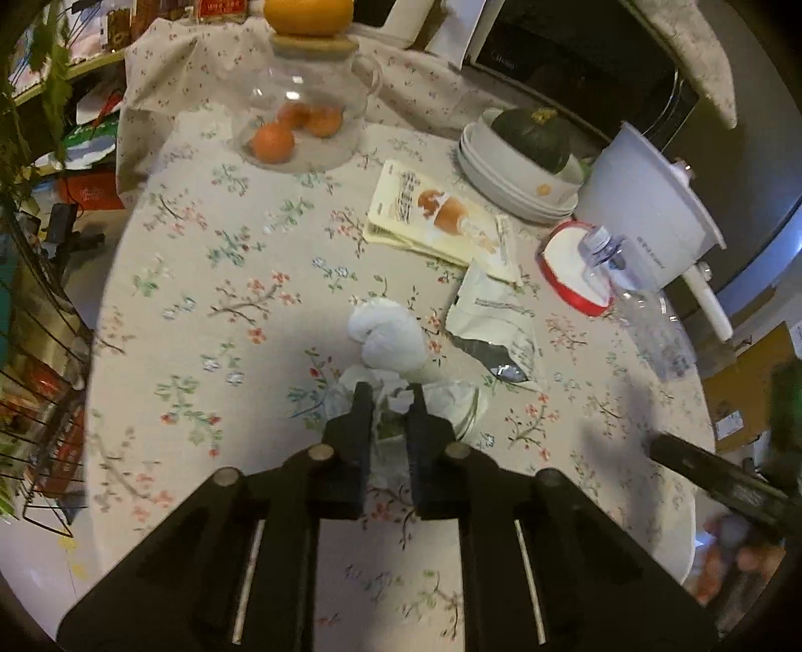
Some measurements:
If arms enter from the left and right edges of the photo and the nearer arm always does the grasp, should the left arm take the red-rimmed dish at pixel (571, 266)?

No.

Assuming the green squash and the crumpled white tissue were identical in real size, which would cover more pixels, the green squash or the crumpled white tissue?

The crumpled white tissue.

Which direction, left or right as seen by the camera, moves the crumpled white tissue horizontally farther from the green squash?

Left.

False or true: from the camera, it is false that the green squash is right of the crumpled white tissue?

False.

Dragging both straight at the camera, does the green squash reach it after the crumpled white tissue?

Yes.

